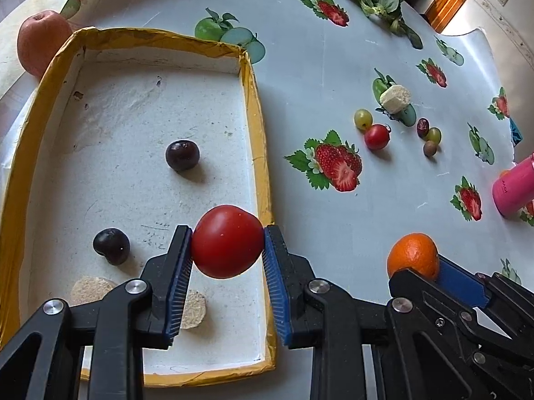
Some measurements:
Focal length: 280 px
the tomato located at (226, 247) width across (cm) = 2.9
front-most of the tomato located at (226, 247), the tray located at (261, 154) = tomato
